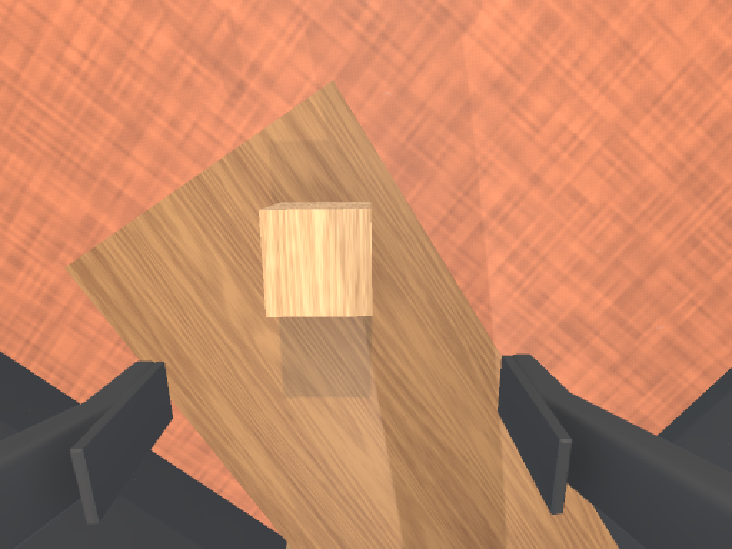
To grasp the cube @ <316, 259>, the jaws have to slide left.
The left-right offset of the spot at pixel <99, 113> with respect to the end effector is 0.143 m left.
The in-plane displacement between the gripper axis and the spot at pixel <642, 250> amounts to 0.178 m right and 0.002 m up.
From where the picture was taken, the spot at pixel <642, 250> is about 0.265 m away.
